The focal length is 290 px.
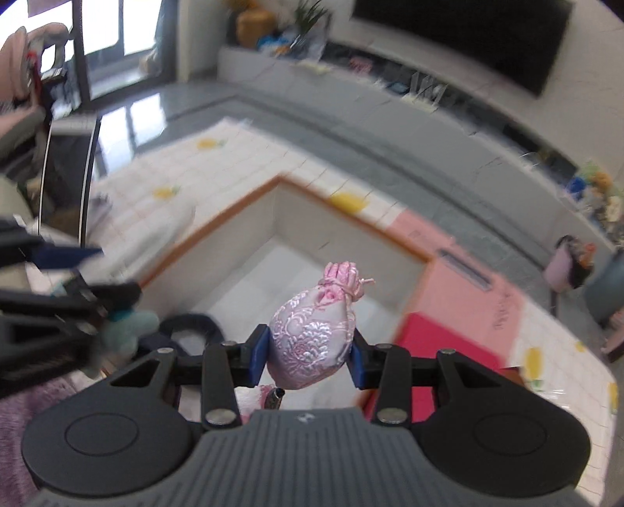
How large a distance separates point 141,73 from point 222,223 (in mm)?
2522

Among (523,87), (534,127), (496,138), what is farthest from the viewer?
(496,138)

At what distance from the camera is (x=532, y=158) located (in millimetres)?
1213

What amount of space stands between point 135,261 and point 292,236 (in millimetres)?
252

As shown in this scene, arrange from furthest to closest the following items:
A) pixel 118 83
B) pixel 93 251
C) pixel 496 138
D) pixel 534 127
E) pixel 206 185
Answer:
pixel 118 83, pixel 496 138, pixel 534 127, pixel 206 185, pixel 93 251

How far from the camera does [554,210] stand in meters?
1.083

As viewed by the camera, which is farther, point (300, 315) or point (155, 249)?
point (155, 249)

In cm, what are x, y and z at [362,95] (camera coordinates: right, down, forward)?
(29.8, -93.2, 142.5)

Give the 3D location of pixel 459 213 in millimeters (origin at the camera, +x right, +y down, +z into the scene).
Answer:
(705, -227, 1231)

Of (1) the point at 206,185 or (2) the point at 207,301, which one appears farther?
(1) the point at 206,185

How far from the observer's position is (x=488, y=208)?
132.1 cm

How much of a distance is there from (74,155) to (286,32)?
194.5 centimetres

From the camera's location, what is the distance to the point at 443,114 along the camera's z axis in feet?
4.263

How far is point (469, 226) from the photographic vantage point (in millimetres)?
1186

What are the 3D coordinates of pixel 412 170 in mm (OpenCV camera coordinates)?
(536, -472, 1391)

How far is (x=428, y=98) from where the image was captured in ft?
4.476

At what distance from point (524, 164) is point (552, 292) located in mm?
676

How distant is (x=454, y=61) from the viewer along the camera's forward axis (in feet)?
3.862

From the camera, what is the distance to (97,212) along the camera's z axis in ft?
1.264

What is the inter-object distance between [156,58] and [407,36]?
77.69 inches

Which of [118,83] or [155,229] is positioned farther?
[118,83]

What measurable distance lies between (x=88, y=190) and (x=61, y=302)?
1.005ft

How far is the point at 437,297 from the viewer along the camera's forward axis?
15.65 inches
